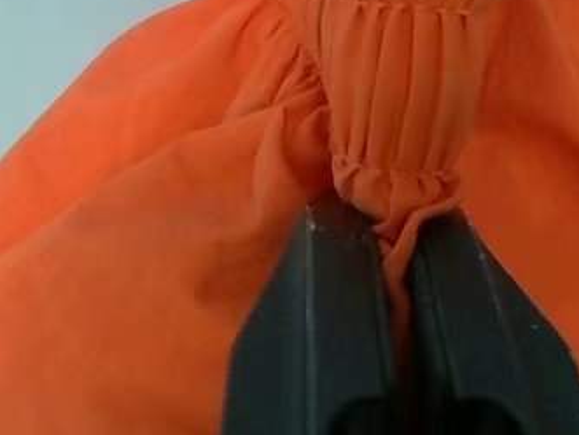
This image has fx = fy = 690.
**Where in the image can you see the gathered waistband?**
(x=404, y=82)

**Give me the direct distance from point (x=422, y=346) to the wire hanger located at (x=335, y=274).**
no wire hanger visible

**For this image, determine the depth of point (x=74, y=248).**
~9.3 cm

**What distance is point (x=571, y=381) from the camera at?**
~6.5 cm

